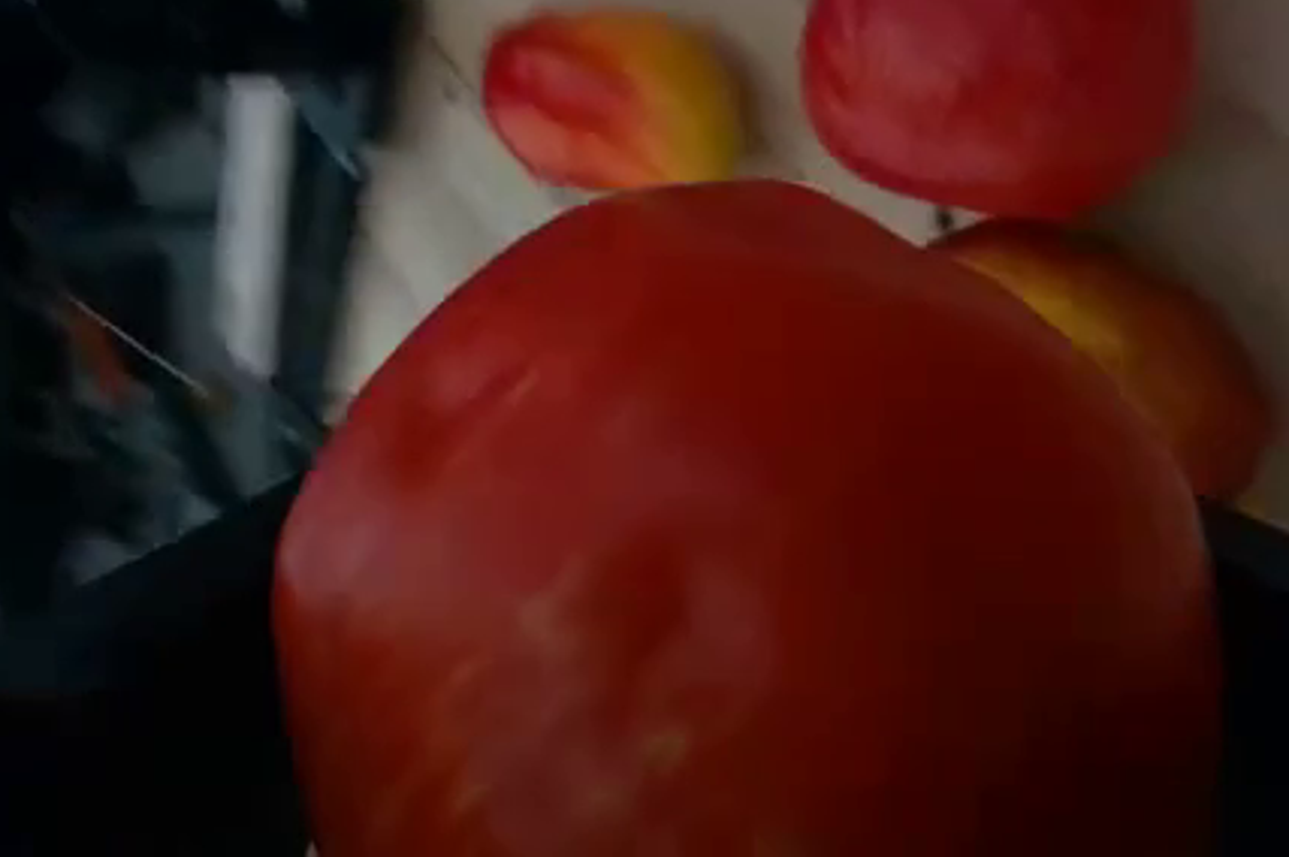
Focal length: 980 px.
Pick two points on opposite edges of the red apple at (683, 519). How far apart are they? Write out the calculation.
Real size ≈ 6.8 cm
Opposite edges: (288, 519), (1196, 519)
Size in pixels = 1196 - 288 = 908 px
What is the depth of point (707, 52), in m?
0.305
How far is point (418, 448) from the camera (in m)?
0.069
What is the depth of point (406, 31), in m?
0.481
